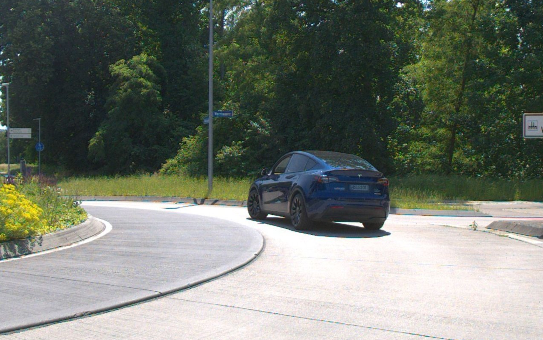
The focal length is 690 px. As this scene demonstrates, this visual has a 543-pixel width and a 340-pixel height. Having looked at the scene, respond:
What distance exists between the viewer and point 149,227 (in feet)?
44.4

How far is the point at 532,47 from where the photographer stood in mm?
34121

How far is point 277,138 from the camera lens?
35927 mm

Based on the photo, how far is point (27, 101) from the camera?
2107 inches

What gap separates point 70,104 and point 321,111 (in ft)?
86.6

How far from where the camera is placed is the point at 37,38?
4986cm

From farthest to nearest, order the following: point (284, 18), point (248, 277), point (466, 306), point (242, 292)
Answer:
point (284, 18), point (248, 277), point (242, 292), point (466, 306)

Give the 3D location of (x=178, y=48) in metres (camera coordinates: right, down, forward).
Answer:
(-7.50, -9.39, 55.37)

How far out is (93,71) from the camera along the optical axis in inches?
2265

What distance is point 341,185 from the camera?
1341 centimetres

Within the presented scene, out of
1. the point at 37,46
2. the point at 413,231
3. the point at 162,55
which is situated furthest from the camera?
the point at 162,55

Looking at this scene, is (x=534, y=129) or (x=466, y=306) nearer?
(x=466, y=306)

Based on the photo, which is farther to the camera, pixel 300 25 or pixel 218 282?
pixel 300 25

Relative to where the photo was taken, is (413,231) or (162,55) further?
(162,55)

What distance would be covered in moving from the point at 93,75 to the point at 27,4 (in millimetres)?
7623

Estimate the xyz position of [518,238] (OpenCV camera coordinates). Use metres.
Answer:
(4.81, 1.27, 13.55)

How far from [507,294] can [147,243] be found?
5635mm

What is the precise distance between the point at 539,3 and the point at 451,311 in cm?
2830

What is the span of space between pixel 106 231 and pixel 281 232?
10.9 feet

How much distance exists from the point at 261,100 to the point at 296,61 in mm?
4878

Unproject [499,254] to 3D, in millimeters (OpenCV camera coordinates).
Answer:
(3631, 1278, 11094)

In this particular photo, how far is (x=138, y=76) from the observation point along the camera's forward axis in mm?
47929

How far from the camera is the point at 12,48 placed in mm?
50055
